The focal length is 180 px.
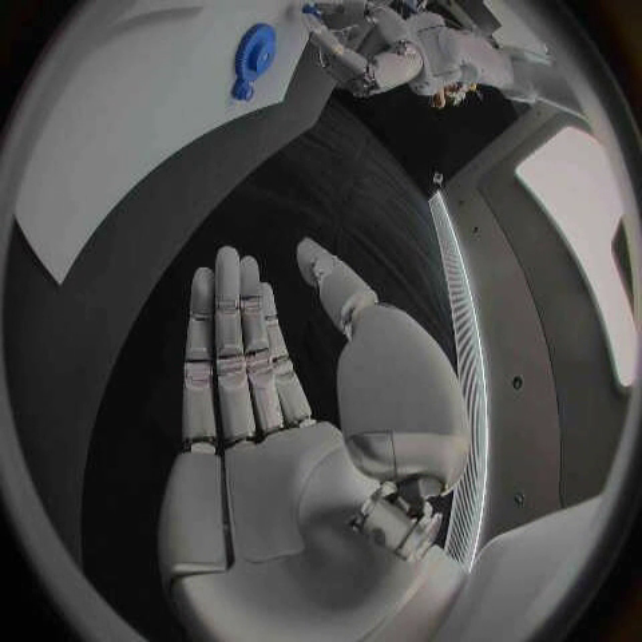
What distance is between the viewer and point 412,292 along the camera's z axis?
4.028 ft

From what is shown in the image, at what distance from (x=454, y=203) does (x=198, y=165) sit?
3.25 meters

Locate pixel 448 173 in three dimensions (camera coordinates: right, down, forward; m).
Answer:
(2.286, -2.026, 2.204)

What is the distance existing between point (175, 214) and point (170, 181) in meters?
0.05

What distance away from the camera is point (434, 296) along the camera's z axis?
145.3cm

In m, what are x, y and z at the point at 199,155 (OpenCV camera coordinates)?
(-0.146, -0.166, 0.163)

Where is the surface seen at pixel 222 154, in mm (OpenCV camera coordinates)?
(-142, -201, 208)

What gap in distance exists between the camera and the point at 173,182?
0.478 ft

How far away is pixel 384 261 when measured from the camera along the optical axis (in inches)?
44.61

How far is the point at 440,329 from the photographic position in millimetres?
1366

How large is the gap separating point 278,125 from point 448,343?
1790 millimetres

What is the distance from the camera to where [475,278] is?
1.50 m

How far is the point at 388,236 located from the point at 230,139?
1.30 metres

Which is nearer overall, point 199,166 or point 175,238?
point 199,166

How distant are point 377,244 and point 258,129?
3.425 feet

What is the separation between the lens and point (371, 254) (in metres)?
1.07

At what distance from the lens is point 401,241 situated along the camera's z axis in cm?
137.2

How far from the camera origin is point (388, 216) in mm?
1338

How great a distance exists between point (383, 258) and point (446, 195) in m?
2.51
